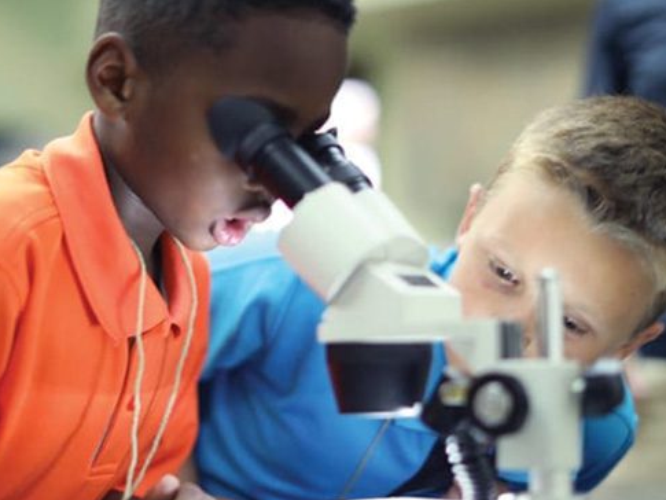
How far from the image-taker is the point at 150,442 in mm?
859

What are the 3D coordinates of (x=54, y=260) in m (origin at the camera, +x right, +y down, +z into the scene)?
(-0.17, 0.01, 0.72)

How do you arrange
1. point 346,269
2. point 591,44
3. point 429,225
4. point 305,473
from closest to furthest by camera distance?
point 346,269
point 305,473
point 591,44
point 429,225

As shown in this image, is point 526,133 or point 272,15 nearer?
point 272,15

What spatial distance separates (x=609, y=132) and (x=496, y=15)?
8.40 ft

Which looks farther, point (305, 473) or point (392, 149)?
point (392, 149)

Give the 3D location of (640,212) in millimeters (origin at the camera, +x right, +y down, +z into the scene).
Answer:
(225, -28, 874)

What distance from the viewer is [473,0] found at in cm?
323

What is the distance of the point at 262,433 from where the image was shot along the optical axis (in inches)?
41.0

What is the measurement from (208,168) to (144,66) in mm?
81

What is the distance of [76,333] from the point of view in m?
0.73

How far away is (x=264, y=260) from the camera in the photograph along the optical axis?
109cm

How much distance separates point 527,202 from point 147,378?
0.32 m

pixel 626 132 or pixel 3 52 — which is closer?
pixel 626 132

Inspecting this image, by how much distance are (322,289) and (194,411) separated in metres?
0.40

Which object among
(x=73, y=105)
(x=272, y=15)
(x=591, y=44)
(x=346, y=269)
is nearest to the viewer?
(x=346, y=269)

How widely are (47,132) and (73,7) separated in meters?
0.45

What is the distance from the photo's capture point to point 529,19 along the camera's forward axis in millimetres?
3385

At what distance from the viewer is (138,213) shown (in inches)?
31.8

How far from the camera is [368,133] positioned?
3888mm

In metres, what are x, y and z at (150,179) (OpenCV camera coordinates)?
(-0.12, -0.04, 0.74)

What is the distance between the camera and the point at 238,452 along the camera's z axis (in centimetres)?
104

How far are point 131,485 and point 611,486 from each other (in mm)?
958
